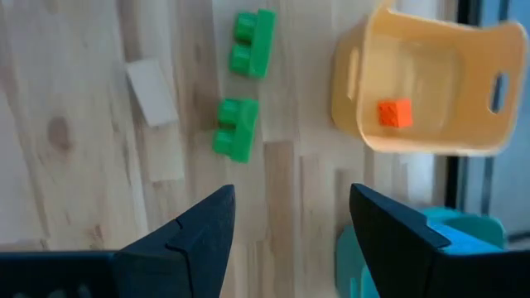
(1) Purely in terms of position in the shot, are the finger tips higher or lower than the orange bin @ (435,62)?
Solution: lower
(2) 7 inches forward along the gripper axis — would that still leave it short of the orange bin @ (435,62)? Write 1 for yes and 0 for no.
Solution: 1
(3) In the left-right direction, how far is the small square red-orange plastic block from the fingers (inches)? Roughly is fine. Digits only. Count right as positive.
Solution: 6
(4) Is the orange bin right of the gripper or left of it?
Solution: right
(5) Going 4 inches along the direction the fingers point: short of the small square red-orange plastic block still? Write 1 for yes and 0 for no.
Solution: 1
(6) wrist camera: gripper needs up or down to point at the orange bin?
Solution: up
